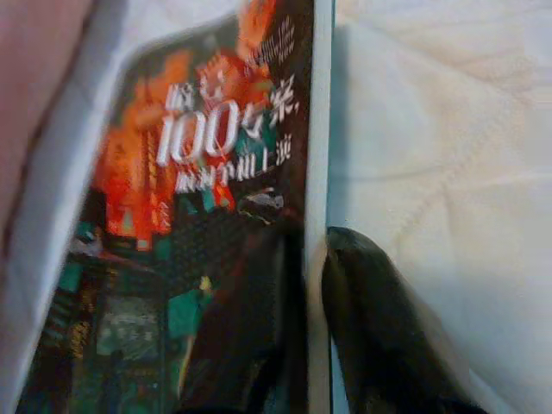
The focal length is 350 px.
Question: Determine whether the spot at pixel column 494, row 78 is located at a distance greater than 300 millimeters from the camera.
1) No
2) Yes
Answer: 1)

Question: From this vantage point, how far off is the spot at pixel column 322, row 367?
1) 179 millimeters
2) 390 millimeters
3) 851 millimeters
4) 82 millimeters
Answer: 4)

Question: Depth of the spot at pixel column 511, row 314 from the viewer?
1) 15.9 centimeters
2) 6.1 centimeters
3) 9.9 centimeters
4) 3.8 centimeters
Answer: 3)

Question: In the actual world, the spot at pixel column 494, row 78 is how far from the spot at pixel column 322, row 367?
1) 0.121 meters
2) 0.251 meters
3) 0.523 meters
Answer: 1)

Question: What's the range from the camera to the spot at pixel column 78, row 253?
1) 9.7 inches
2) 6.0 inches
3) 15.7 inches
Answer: 2)

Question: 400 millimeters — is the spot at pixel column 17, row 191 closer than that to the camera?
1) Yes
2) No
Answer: 1)

